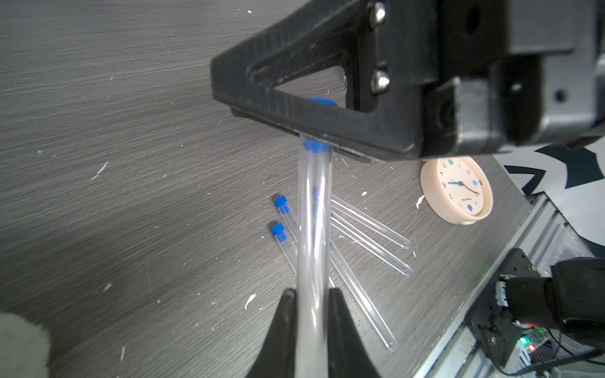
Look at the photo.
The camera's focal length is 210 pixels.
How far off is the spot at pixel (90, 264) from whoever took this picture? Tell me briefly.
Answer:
The spot at pixel (90, 264) sits 20.1 centimeters from the camera.
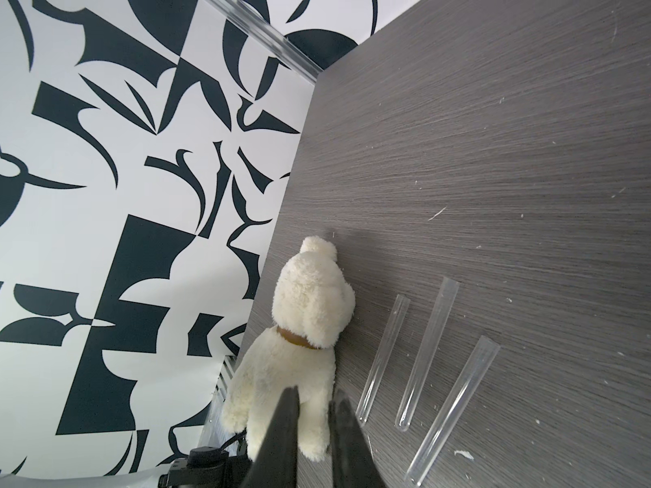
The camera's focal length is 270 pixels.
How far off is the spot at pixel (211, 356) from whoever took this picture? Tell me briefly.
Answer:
The spot at pixel (211, 356) sits 66.7 centimeters from the camera.
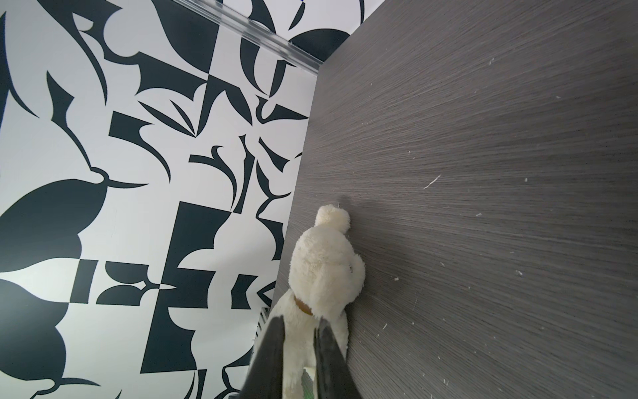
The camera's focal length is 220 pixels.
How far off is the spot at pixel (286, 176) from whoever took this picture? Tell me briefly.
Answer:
The spot at pixel (286, 176) sits 69.7 centimeters from the camera.
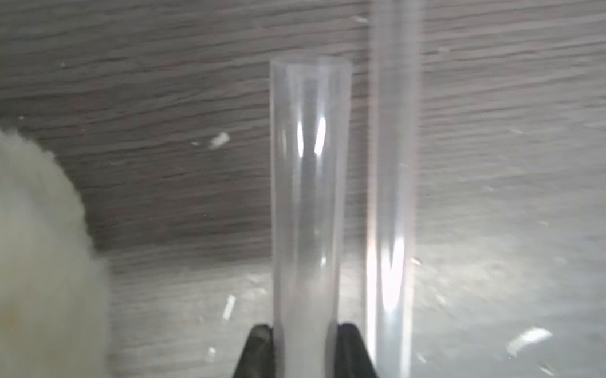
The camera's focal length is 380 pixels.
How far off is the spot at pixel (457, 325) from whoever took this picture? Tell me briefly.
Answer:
The spot at pixel (457, 325) sits 15.0 centimeters from the camera.
